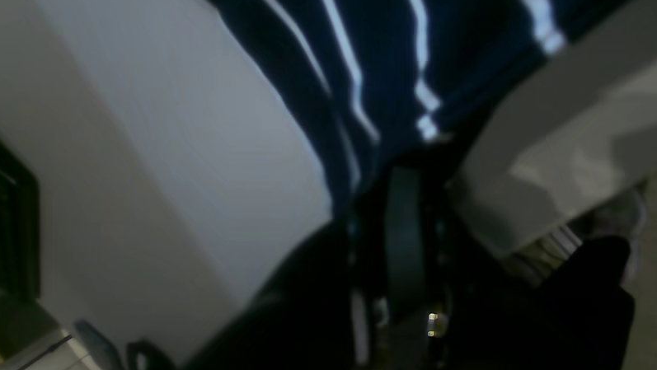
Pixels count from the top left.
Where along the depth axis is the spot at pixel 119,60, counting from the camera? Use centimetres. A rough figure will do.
Roughly 26 centimetres.
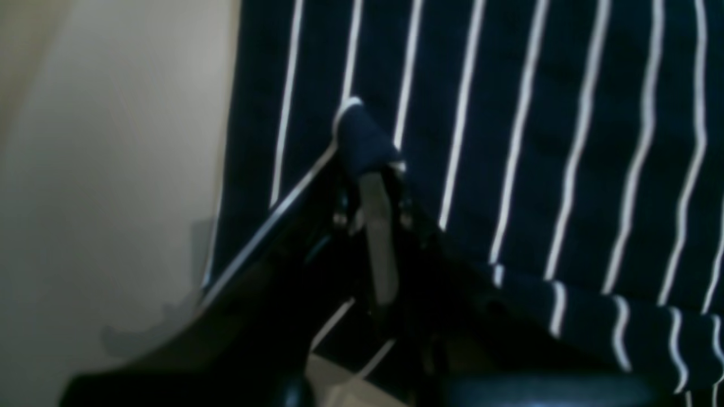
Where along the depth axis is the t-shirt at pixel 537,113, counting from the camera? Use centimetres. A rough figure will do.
Roughly 14 centimetres.
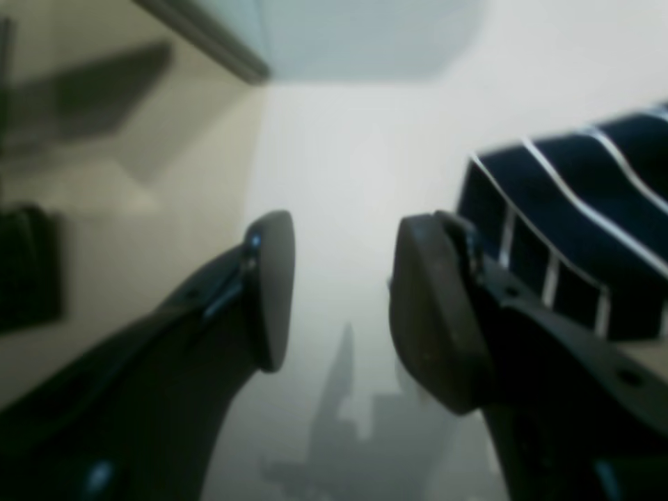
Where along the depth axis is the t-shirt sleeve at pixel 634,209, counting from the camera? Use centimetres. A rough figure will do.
Roughly 18 centimetres.
